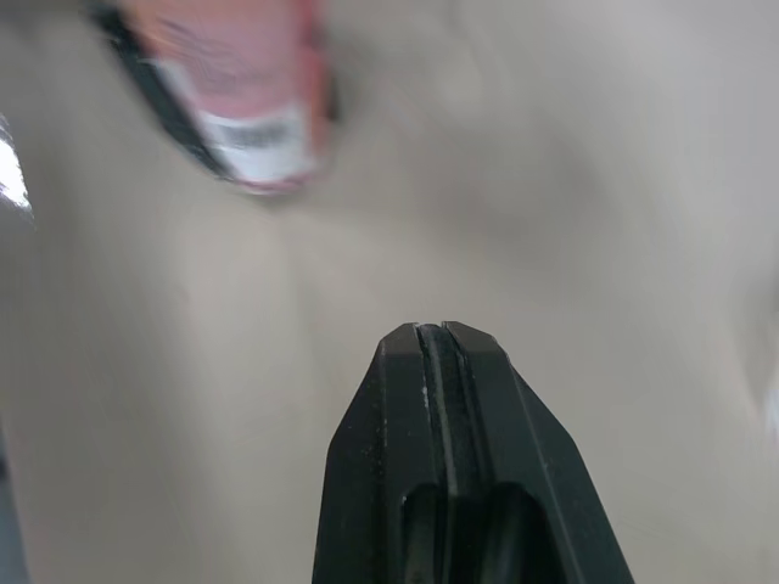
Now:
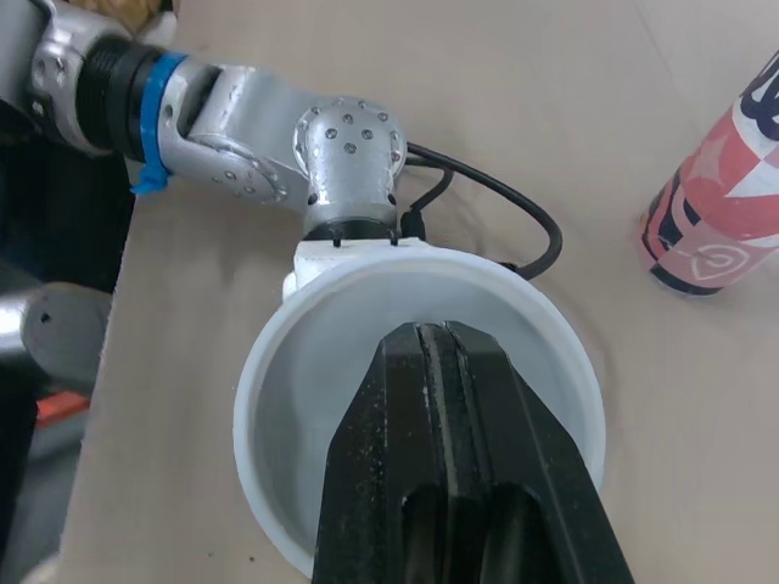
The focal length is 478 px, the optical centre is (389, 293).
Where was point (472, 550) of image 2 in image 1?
on the gripper
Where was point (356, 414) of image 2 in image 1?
on the gripper
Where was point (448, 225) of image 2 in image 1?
out of view
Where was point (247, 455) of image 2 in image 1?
moved
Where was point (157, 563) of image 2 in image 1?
[77, 329]
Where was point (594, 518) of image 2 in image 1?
on the gripper
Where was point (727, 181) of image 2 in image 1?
out of view
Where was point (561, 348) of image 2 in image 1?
moved
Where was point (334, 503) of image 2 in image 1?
on the gripper
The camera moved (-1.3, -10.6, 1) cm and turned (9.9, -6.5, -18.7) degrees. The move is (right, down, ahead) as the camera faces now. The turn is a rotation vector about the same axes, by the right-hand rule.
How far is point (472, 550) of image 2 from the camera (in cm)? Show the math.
Match in image 1: it moves with the camera, so can't triangulate
Estimated depth ≈ 6.0 cm
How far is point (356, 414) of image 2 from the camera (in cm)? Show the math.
Match in image 1: it moves with the camera, so can't triangulate
Estimated depth ≈ 6.7 cm
